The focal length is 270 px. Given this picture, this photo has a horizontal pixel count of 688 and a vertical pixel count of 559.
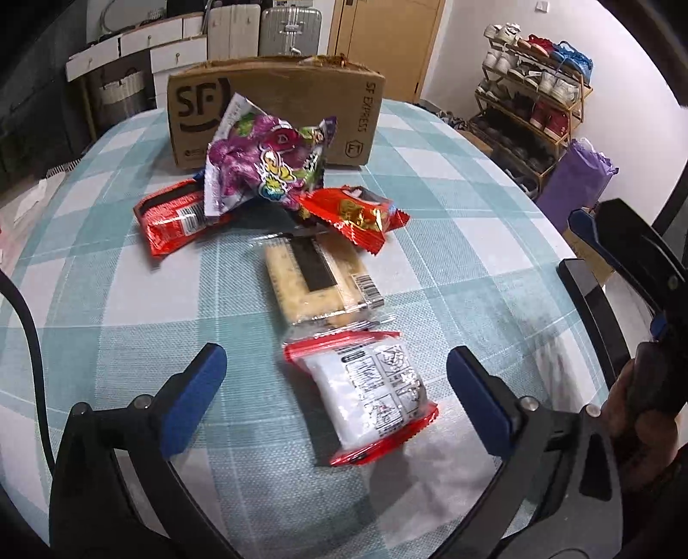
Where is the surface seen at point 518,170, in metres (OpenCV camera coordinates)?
(1.098, -0.603, 1.247)

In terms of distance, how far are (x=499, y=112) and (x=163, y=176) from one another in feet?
6.22

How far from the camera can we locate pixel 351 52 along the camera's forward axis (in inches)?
63.35

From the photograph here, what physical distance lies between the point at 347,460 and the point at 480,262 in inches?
7.59

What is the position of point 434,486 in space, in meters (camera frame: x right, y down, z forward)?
(0.052, 0.115, 0.098)

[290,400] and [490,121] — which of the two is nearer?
[290,400]

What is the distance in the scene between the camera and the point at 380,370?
0.11 metres

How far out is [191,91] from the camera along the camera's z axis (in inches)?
6.35

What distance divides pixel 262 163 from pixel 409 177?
182mm

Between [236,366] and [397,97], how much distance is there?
8.622ft

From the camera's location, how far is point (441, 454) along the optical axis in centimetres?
11.0

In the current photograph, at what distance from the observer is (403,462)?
106mm

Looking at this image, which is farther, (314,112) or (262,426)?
(314,112)

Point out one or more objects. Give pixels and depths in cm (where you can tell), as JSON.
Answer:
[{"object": "red cookie pack", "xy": [356, 211], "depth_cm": 15.1}, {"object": "open cardboard box", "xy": [275, 107], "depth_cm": 19.5}, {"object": "red-and-white snack packet", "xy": [369, 395], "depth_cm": 10.2}, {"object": "clear cracker pack", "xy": [318, 280]}, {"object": "shoe rack", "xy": [533, 99], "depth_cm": 99.2}, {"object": "purple candy bag", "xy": [257, 158], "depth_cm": 15.6}]

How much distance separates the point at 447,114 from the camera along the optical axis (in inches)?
65.74

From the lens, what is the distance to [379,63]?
5.711ft

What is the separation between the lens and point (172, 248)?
0.15 metres
